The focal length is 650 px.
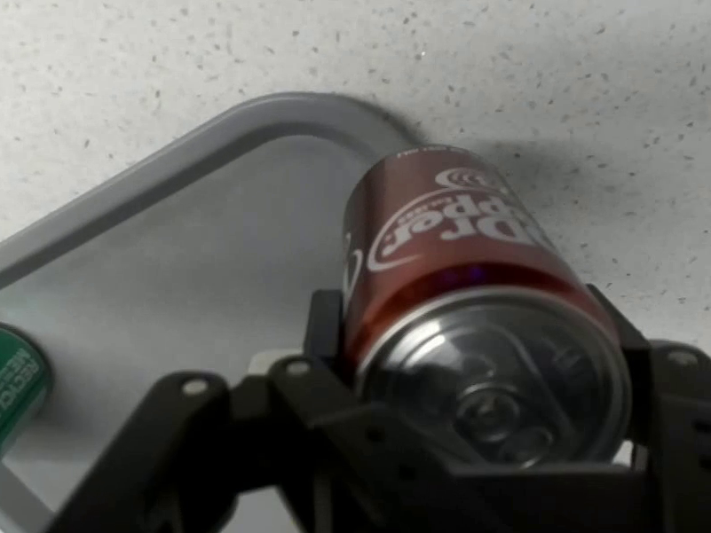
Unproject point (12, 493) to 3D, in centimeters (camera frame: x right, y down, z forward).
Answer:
(-19.4, 12.8, 36.2)

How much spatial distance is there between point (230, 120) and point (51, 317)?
0.144 meters

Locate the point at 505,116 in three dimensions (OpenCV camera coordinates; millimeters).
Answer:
(60, -60, 260)

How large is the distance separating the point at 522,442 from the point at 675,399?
1.48 inches

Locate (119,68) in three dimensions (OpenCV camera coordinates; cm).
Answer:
(-9.6, -8.0, 25.8)

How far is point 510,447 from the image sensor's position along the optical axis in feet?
0.441

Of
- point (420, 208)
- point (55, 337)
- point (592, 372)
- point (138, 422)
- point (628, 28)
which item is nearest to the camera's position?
point (138, 422)

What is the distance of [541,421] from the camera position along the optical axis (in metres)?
0.132

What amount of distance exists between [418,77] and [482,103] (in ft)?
0.091

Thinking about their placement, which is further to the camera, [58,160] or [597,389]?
[58,160]

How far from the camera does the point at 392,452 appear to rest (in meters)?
0.090

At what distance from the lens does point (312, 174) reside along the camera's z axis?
272 millimetres

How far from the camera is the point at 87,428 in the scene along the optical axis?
0.344 metres

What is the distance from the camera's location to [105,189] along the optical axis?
26.4 cm

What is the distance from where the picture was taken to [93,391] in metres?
0.332

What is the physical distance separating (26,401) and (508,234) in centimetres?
25.8

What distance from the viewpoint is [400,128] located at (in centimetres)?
26.4

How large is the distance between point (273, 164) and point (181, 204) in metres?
0.046

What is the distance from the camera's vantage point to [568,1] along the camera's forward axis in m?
0.240

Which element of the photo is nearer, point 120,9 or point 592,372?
point 592,372

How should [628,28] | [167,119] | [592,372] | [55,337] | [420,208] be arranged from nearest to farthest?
[592,372] → [420,208] → [628,28] → [167,119] → [55,337]

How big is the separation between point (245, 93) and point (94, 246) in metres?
0.102

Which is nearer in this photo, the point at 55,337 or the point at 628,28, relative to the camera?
the point at 628,28
